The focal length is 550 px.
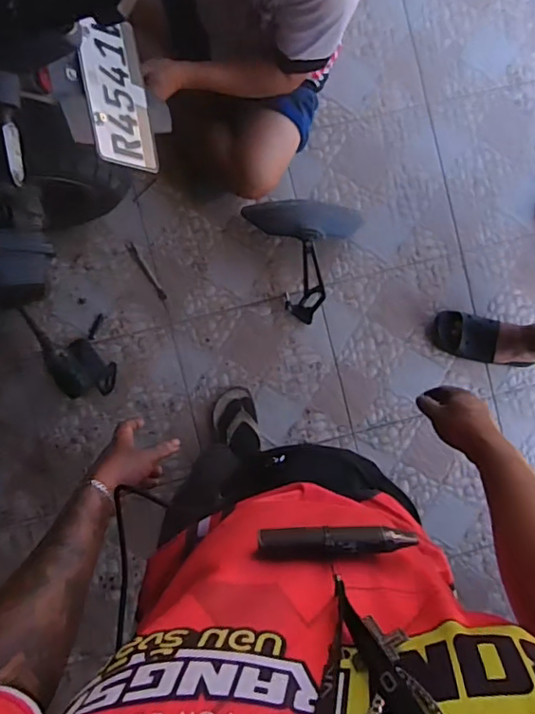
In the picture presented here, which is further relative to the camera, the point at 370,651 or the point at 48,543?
the point at 48,543

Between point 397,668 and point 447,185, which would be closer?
point 397,668

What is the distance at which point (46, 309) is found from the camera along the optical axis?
1379 millimetres

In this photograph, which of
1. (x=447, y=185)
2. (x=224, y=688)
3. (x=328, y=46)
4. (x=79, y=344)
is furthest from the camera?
(x=447, y=185)

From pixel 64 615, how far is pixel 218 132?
1091mm

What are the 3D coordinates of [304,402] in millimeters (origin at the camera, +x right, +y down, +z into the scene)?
(100, 120, 1450)

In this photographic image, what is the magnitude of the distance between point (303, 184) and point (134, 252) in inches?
18.79

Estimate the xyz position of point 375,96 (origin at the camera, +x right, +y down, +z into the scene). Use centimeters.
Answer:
(28.8, -69.6, 147.0)

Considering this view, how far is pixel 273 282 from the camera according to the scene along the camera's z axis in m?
1.456

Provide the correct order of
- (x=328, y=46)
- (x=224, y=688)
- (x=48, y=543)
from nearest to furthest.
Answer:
(x=224, y=688)
(x=48, y=543)
(x=328, y=46)

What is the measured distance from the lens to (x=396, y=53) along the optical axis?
1477 millimetres

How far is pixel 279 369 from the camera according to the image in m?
1.449

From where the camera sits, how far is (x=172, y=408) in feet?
4.696

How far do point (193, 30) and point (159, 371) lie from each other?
0.808m

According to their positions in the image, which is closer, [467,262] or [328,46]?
[328,46]

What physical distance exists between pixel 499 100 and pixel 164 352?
1.156m

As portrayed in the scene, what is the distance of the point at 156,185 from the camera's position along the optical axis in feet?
4.614

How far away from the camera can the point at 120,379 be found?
1405 mm

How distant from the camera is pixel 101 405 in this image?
140.7 centimetres

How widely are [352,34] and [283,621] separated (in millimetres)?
1540

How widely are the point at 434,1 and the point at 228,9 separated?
715 millimetres

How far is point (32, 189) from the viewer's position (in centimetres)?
109.2

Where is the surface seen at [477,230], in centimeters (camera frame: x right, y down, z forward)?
(57.7, -34.8, 150.4)
